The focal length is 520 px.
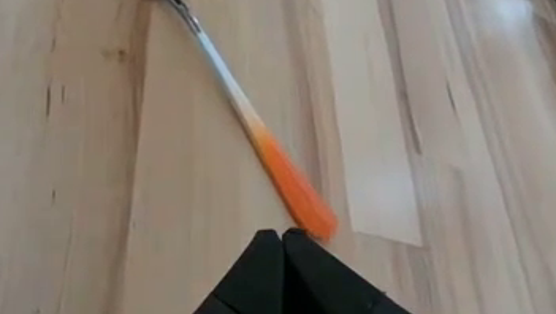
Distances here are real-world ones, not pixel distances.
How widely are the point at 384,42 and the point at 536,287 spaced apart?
15.2cm

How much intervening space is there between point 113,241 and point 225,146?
0.060 metres

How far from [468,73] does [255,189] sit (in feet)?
0.664

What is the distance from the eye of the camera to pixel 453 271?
0.238 metres

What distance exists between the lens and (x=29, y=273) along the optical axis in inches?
5.35

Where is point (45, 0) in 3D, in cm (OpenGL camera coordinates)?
(-8.5, 5.7, -18.0)

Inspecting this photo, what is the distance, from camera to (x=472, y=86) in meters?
0.333

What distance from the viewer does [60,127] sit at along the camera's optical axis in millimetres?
161

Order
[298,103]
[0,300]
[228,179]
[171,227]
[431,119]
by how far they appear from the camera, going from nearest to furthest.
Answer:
[0,300] → [171,227] → [228,179] → [298,103] → [431,119]

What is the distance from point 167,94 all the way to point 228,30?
53 millimetres

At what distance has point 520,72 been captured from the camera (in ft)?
1.257

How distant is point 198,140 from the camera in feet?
0.626

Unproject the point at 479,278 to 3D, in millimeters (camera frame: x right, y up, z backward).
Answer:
(93, -57, -246)

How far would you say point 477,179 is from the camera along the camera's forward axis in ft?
0.935

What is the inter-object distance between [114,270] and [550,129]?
32.4 centimetres

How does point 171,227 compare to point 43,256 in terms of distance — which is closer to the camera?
point 43,256

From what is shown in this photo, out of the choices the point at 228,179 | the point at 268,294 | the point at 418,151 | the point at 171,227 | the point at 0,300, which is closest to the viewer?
the point at 268,294

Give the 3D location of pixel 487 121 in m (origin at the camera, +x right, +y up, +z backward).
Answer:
(0.125, 0.021, -0.321)

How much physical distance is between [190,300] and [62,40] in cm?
10.1

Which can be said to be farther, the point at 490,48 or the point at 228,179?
the point at 490,48

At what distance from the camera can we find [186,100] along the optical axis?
0.643 feet

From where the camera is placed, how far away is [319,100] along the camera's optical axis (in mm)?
241

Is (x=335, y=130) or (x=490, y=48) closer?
(x=335, y=130)
